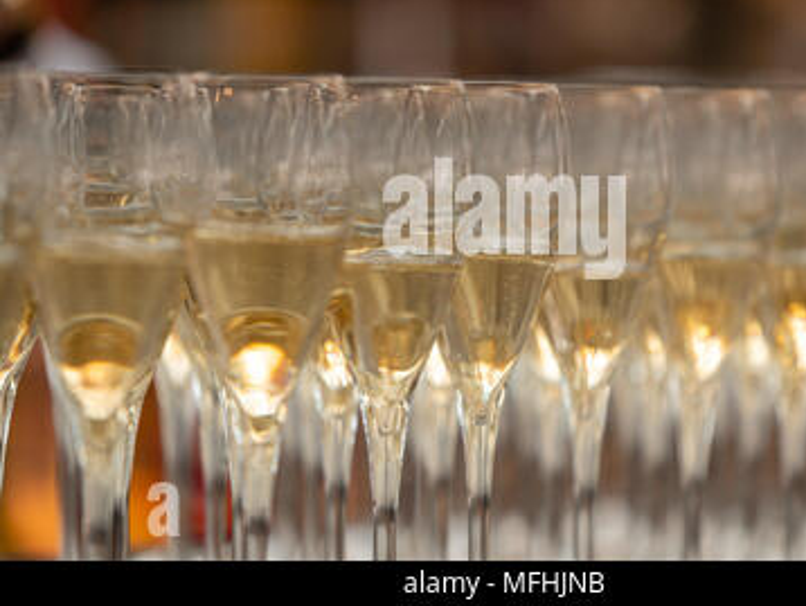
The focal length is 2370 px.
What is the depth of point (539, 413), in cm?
115.5
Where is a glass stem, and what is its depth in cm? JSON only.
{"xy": [795, 449], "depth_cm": 103.0}
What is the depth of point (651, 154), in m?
0.908
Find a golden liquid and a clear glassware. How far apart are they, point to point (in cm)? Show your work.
Golden liquid: pixel (262, 303), depth ≈ 82.1 cm
Clear glassware: pixel (264, 266), depth ≈ 82.0 cm
Difference across the image ≈ 1.3 cm
Depth difference = 82.1 − 82.0 = 0.1 cm
Total distance = √(difference across the image² + depth difference²) = √(1.3² + 0.1²) = 1.3 cm
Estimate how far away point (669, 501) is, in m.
1.181
